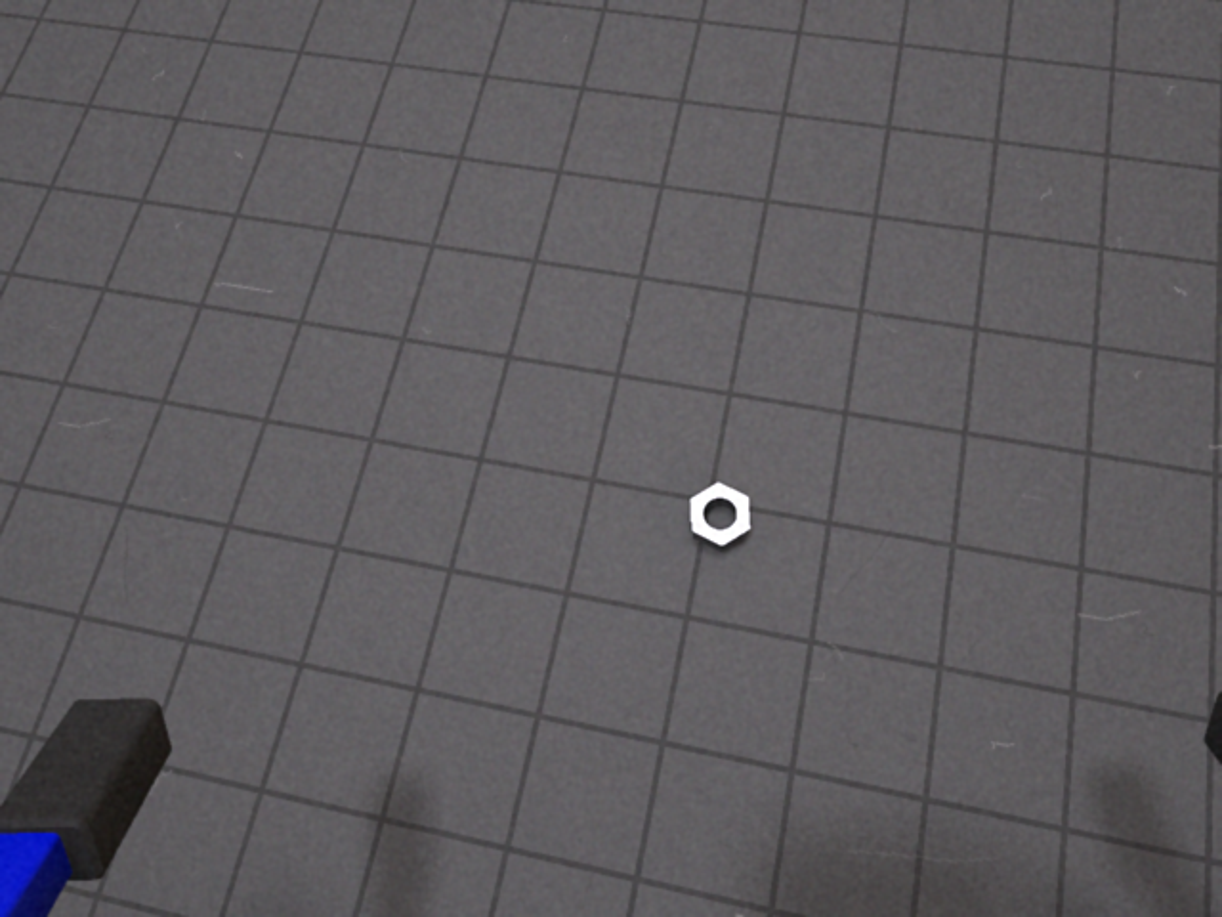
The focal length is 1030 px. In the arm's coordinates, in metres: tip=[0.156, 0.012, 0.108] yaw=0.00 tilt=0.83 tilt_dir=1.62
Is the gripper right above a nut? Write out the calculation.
Nut: at (720, 499)
Where the gripper would land if it went straight down: (686, 767)
Error right in the picture ≈ 0.007 m
Error up in the picture ≈ 0.045 m
Picture right, in the arm's axes = (cos(yaw), sin(yaw)) = (cos(0.00), sin(0.00)) = (1.000, 0.000)
Picture up, in the arm's axes = (-sin(yaw), cos(yaw)) = (0.000, 1.000)
Move = error right × picture right + error up × picture up = 0.007 × (1.000, 0.000) + 0.045 × (0.000, 1.000) = (0.007, 0.045) m
Target = tip + move = (0.156, 0.012) + (0.007, 0.045) = (0.163, 0.057) m
Distance to move = √(0.007² + 0.045²) = 0.046 m
Lined up (within 0.02 m)? 0.046 ≥ 0.02, so no
